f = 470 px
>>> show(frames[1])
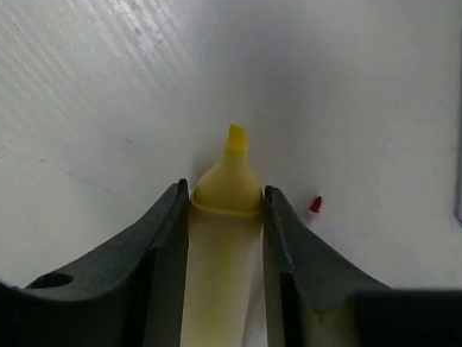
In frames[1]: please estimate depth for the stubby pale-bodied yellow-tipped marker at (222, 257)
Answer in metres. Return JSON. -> {"answer_m": 0.151}
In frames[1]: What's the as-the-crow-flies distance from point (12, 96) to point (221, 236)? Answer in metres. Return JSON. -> {"answer_m": 0.084}
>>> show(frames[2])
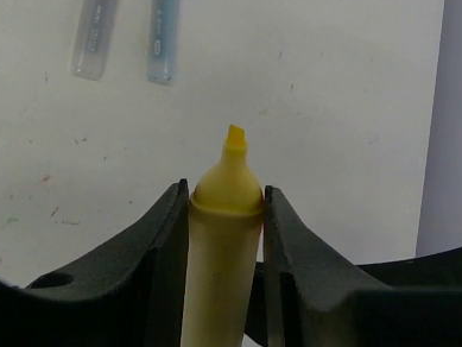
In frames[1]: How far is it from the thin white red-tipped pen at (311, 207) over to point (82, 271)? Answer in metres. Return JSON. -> {"answer_m": 0.099}
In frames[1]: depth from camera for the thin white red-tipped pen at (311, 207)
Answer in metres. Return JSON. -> {"answer_m": 0.163}
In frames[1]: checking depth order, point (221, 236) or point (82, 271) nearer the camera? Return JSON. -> {"answer": "point (82, 271)"}
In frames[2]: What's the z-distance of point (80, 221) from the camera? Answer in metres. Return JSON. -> {"answer_m": 0.384}
